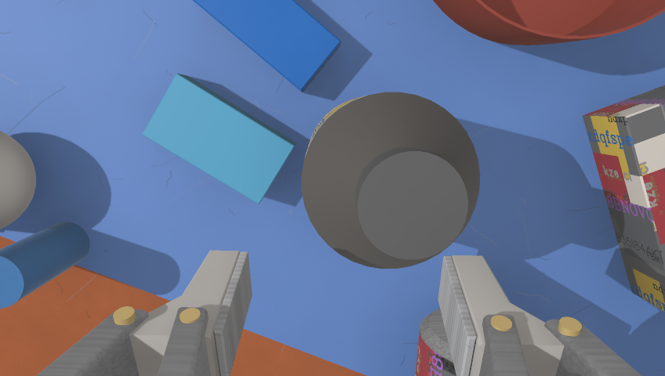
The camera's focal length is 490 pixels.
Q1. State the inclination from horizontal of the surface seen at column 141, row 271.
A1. 0°

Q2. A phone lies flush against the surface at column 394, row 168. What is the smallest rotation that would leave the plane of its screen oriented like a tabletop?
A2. 0°

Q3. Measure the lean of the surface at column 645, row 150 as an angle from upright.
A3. 90°

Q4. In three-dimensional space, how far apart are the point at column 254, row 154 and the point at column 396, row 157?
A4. 0.13 m

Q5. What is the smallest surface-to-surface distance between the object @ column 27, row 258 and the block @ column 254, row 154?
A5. 0.07 m

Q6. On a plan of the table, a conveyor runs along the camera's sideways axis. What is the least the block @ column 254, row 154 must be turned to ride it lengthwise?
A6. 32°

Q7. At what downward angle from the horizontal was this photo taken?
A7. 81°

